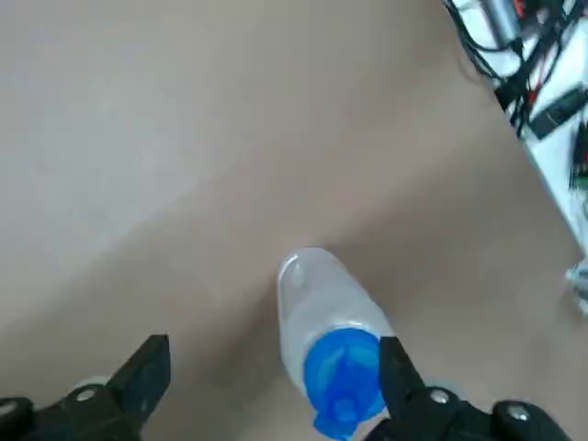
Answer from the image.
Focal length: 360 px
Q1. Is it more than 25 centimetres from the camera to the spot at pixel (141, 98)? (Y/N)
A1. Y

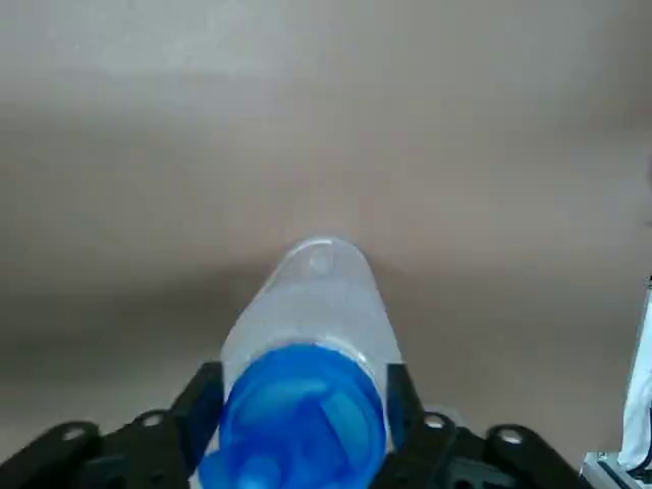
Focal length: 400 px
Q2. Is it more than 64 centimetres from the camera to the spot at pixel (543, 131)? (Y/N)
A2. N

